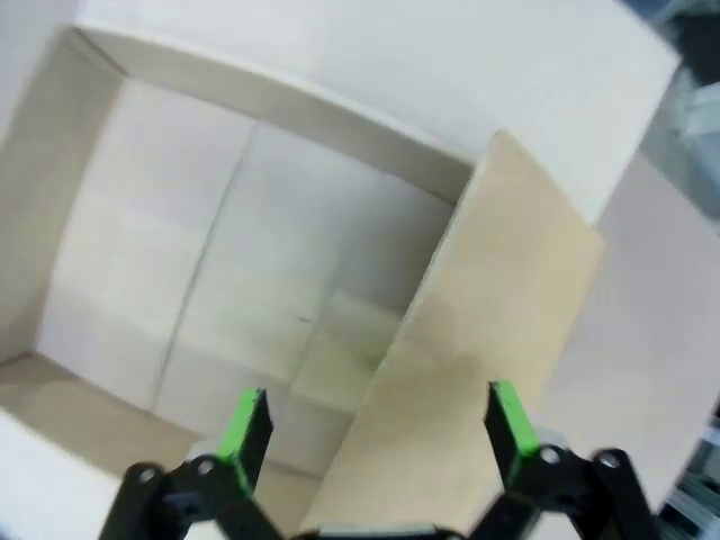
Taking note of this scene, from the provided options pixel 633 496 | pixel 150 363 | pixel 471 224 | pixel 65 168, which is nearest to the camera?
pixel 633 496

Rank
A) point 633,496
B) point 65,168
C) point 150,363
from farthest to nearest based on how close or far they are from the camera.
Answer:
point 150,363 > point 65,168 > point 633,496

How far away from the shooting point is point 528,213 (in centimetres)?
17.3

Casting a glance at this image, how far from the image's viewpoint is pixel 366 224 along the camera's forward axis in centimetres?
29.5

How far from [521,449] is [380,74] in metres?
0.17

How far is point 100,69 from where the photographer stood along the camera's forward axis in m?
0.22

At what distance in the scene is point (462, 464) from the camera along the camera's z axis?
20.0cm

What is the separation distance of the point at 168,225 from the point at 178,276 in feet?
0.13

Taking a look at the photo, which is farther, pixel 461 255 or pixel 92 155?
pixel 92 155

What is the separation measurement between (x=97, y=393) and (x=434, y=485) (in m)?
0.27

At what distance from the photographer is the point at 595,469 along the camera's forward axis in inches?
3.34

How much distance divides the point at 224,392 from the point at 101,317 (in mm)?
117

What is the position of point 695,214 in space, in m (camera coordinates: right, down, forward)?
(0.368, -0.072, 0.335)

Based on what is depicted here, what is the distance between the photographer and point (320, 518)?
171 millimetres

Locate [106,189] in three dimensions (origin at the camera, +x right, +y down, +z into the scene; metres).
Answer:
(-0.198, -0.071, 0.270)

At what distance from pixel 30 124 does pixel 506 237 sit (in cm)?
28.2

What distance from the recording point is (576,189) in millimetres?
203

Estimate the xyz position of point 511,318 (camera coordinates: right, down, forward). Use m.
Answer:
(0.072, 0.019, 0.185)

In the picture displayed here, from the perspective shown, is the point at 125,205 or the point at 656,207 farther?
the point at 656,207

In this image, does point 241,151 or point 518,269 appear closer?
point 518,269

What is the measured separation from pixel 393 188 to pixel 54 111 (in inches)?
9.83

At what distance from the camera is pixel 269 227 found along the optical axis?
288 millimetres

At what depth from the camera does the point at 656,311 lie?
1.115 ft
